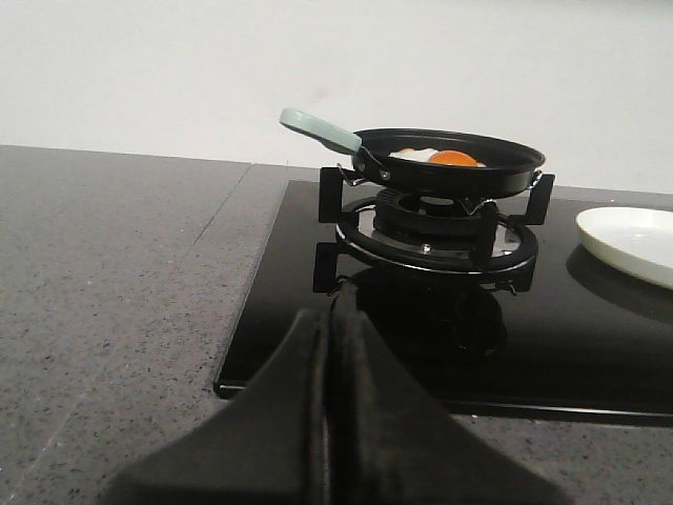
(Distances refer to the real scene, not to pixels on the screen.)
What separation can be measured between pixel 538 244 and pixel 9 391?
0.422 m

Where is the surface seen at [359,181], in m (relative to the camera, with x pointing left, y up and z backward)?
(-0.018, 0.040, -0.432)

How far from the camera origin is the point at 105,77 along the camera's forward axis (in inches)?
27.18

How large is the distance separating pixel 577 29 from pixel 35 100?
0.723 metres

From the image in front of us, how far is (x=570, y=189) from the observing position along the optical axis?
722 mm

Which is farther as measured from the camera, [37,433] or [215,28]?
[215,28]

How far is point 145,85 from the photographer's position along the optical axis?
0.695 metres

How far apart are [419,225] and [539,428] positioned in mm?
202

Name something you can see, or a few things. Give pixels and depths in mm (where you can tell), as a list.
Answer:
- table (116, 274): 369 mm
- egg (435, 157)

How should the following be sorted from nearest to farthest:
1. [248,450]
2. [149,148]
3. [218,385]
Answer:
[248,450]
[218,385]
[149,148]

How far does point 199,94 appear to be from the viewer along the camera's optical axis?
69.9cm

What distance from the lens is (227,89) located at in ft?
2.285

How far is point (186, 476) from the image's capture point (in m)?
0.056

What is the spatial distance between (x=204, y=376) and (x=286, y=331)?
57 mm

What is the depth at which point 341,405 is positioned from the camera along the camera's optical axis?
9.3 centimetres

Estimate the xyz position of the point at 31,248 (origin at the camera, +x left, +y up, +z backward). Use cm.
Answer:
(23.6, -1.5, -40.1)

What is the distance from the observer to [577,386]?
0.274 meters

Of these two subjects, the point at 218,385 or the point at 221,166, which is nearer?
the point at 218,385
